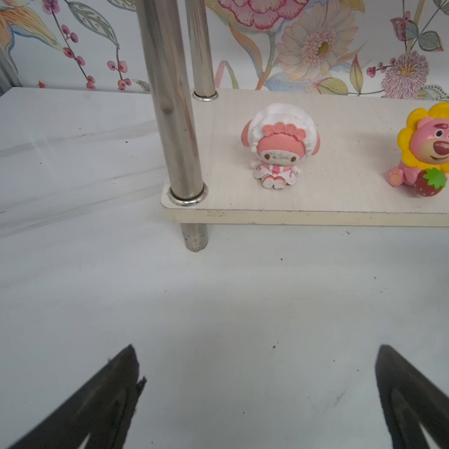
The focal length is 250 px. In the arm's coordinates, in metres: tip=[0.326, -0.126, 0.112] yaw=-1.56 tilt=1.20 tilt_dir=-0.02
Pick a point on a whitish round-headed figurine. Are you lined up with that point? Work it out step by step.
Whitish round-headed figurine: pixel (275, 146)
Spot straight below the gripper: (245, 405)
Gap right in the image: about 0.011 m
Gap up in the image: about 0.130 m
Image right, in the arm's axes = (cos(yaw), sin(yaw)) = (cos(-1.56), sin(-1.56)) = (0.011, -1.000)
Image up, in the arm's axes = (-sin(yaw), cos(yaw)) = (1.000, 0.011)
Move = gap right * image right + gap up * image up = 0.011 * (0.011, -1.000) + 0.130 * (1.000, 0.011) = (0.130, -0.010) m
Target = tip + move = (0.326, -0.126) + (0.130, -0.010) = (0.456, -0.136) m
Length of the move = sqrt(0.130^2 + (-0.010)^2) = 0.130 m
Lined up (within 0.02 m)? 0.130 >= 0.02, so no
